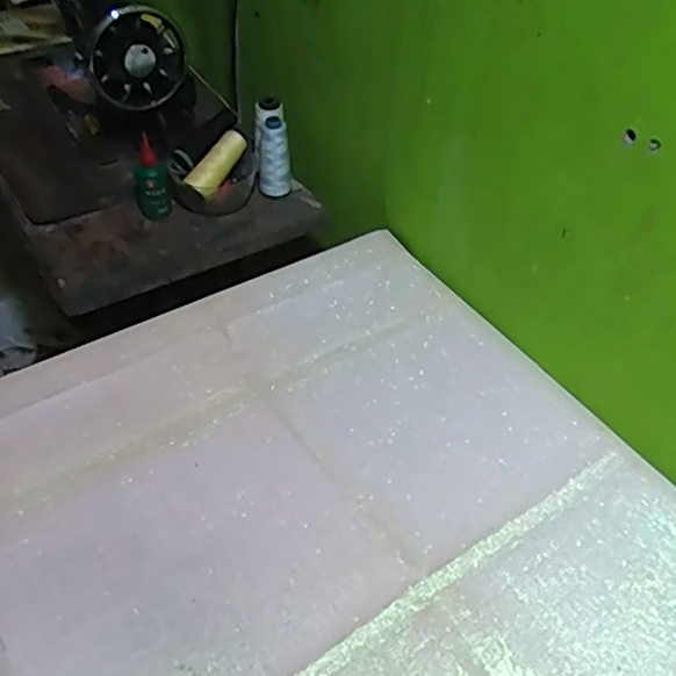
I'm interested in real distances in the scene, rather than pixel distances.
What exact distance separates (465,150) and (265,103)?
1.091ft

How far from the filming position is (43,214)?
932 mm

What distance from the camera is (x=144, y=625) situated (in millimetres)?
558

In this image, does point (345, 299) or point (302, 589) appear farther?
point (345, 299)

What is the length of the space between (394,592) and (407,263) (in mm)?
443

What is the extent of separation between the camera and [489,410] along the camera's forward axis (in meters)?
0.731

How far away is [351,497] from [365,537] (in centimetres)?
4.2

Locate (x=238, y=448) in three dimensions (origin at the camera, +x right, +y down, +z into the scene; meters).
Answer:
(-0.102, 0.114, 0.693)

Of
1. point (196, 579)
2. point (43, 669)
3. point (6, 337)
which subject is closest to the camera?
point (43, 669)

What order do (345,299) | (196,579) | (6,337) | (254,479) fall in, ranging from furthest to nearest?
(6,337)
(345,299)
(254,479)
(196,579)

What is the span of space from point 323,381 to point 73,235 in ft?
1.390

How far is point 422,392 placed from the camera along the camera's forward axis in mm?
744

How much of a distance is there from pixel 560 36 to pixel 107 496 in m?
0.600

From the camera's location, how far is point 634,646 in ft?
1.834

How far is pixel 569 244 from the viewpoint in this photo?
2.223 ft

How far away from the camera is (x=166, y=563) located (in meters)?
0.600

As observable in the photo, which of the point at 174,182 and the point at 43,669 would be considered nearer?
the point at 43,669

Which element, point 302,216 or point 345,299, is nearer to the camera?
point 345,299

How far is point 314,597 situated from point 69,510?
0.804 feet

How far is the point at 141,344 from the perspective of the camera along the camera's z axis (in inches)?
30.35

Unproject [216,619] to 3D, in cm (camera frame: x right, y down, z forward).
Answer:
(-10.1, 23.5, 56.2)

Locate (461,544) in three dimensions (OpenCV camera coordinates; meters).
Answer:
(0.114, 0.190, 0.620)

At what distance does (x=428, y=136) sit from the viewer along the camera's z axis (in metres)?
0.841
